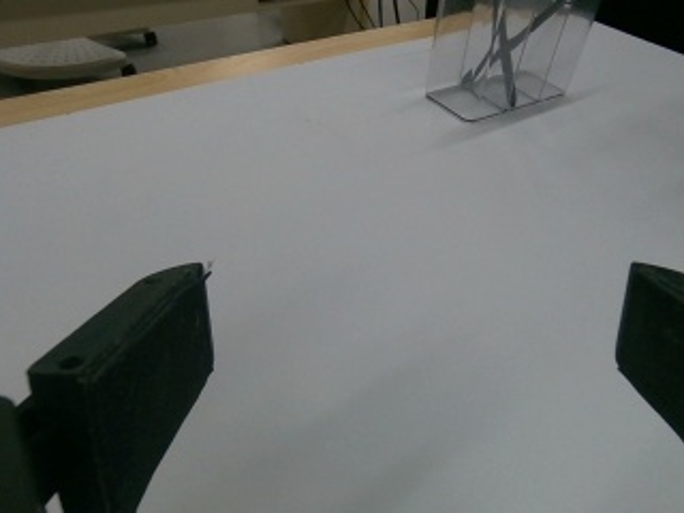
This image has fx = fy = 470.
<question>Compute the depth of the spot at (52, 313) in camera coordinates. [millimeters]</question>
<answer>about 226 mm</answer>
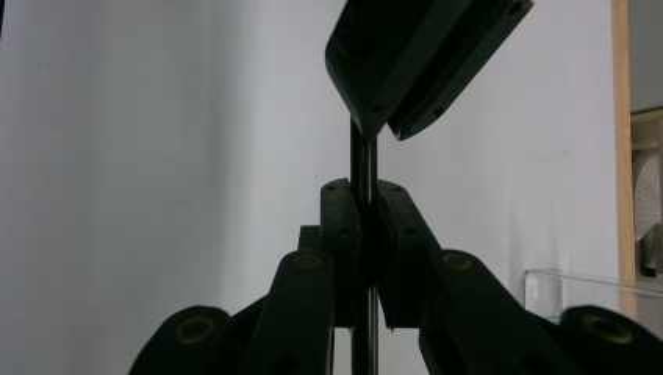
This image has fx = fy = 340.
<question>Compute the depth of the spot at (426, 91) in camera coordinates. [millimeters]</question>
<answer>about 79 mm</answer>
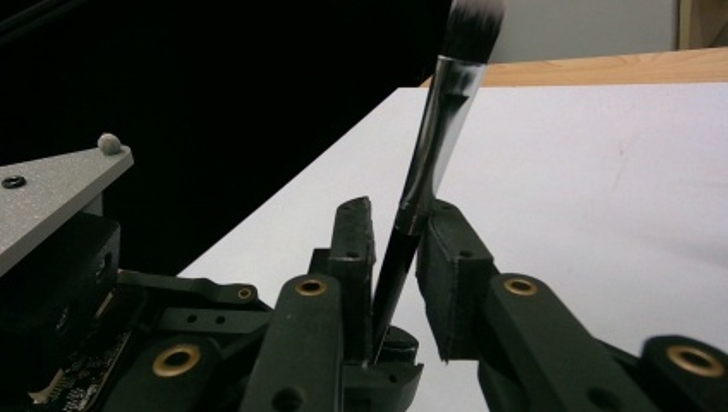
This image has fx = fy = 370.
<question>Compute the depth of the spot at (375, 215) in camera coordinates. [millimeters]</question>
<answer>about 376 mm</answer>
